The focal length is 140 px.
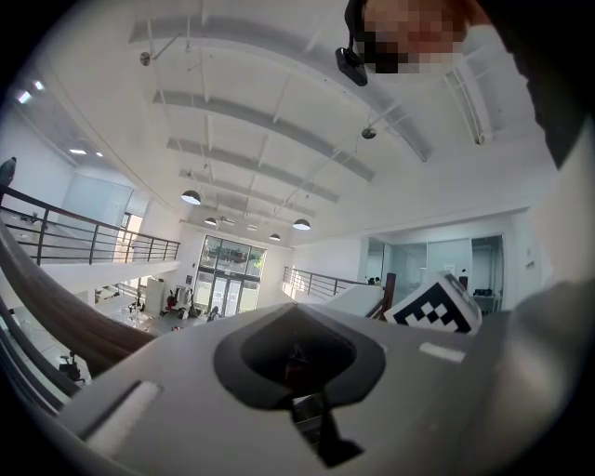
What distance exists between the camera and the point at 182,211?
15.039 ft

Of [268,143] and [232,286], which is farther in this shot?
[232,286]

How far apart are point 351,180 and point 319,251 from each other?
91.53 inches

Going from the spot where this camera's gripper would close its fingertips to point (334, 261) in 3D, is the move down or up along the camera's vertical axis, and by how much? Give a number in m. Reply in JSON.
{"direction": "down", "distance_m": 0.601}

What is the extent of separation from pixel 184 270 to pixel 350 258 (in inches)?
249.04

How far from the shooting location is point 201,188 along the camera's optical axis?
4.00 m

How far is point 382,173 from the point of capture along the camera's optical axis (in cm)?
260.5

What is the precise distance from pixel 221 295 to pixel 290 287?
317.0 centimetres

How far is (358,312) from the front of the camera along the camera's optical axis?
6.185ft

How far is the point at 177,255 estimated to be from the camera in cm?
489.3

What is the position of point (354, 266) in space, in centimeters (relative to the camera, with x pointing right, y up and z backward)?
(134.2, -66.2, -307.1)

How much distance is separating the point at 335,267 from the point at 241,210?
3.85 m

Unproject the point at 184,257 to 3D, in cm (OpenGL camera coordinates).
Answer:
(-470.7, -82.4, -504.5)

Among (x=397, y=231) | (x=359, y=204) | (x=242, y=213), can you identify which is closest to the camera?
(x=397, y=231)

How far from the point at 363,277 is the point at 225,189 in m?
4.42

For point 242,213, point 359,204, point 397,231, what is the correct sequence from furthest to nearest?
point 242,213, point 359,204, point 397,231

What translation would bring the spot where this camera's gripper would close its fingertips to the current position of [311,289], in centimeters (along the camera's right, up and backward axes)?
(49.8, -161.8, -424.8)

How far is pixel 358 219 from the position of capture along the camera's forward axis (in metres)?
3.04

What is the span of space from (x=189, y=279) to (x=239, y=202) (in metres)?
3.94

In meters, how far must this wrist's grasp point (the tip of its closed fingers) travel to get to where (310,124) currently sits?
2.65

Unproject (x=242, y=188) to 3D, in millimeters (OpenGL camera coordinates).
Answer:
(-1637, 1502, -4014)

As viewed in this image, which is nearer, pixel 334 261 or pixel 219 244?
pixel 334 261

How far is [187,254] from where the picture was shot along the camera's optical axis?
5117mm

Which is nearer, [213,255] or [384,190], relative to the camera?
[384,190]

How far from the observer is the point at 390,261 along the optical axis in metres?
3.63

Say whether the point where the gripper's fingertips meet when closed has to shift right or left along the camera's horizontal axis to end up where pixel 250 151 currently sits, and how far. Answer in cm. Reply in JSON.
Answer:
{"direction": "left", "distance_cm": 100.2}

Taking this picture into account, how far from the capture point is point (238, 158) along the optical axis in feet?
9.56
